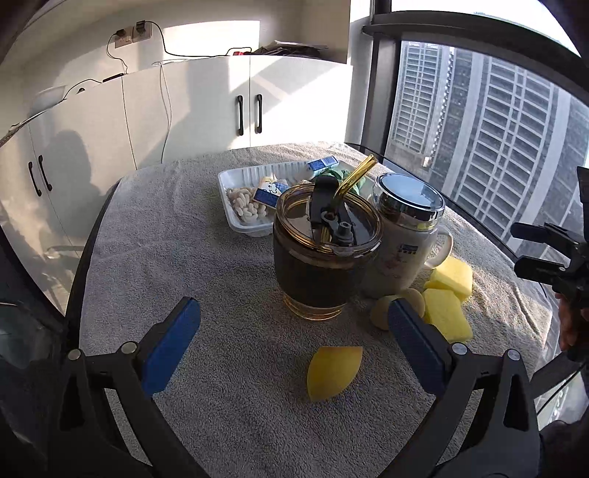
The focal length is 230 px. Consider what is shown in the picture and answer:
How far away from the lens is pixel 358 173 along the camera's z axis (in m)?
0.154

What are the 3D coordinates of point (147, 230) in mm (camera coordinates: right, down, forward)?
(-231, -8, 311)

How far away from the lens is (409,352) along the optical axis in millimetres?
78

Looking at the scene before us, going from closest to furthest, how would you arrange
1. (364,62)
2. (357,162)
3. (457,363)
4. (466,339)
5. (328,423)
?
1. (457,363)
2. (328,423)
3. (466,339)
4. (357,162)
5. (364,62)

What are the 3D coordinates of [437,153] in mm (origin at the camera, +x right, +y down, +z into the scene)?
(569, -322, 721)

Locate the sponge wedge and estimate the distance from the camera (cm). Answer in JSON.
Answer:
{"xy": [332, 372], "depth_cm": 14.7}

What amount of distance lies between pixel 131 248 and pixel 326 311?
28.5 cm

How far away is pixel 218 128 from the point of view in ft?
2.018

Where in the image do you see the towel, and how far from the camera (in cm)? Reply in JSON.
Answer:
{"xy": [228, 294], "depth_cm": 23.6}

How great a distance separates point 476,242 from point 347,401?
0.372 m

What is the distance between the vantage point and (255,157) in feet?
1.811

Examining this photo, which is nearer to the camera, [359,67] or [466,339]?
[466,339]

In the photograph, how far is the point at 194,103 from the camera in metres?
0.534

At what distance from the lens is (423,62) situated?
1.842 ft

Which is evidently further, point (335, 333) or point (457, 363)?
point (335, 333)

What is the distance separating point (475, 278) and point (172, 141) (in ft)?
2.599

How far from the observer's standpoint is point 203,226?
324 mm

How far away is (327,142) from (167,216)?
1.784ft

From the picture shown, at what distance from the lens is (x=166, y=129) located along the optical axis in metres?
0.542
